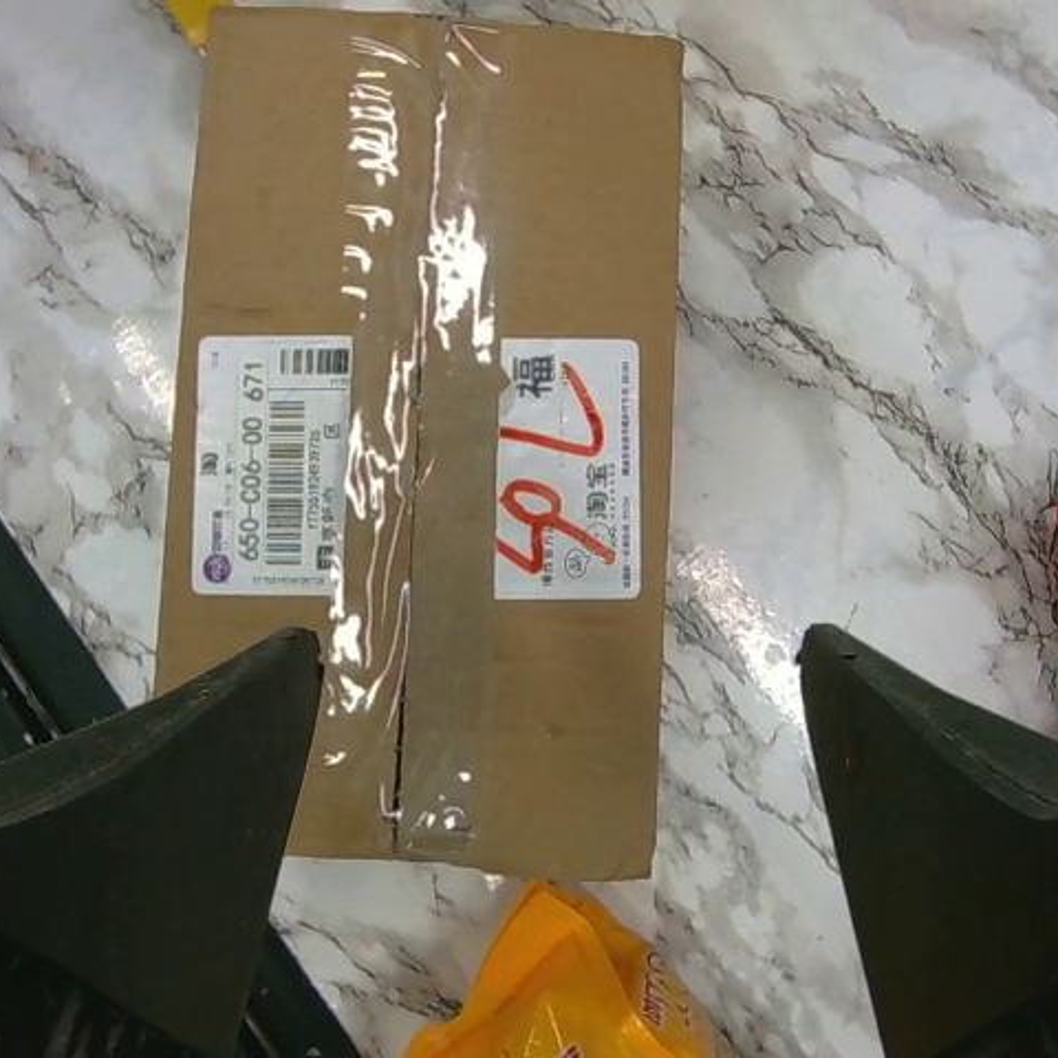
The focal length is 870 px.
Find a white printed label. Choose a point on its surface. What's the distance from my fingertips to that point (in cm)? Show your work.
Where the fingertips would meet: at (556, 648), depth ≈ 14.9 cm
White printed label: at (270, 435), depth ≈ 25.1 cm
Ahead = object depth - fingertip depth = 25.1 - 14.9 = 10.2 cm
Right of the fingertips ≈ -8.8 cm
Down from the fingertips ≈ -4.8 cm
Straight-line distance = sqrt(ahead^2 + right^2 + down^2) = sqrt(10.2^2 + (-8.8)^2 + (-4.8)^2) = 14.3 cm
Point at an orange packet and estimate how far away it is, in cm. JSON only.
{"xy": [569, 986], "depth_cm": 28.8}
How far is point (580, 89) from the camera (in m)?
0.256
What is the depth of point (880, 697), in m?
0.108
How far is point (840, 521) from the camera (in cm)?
34.6
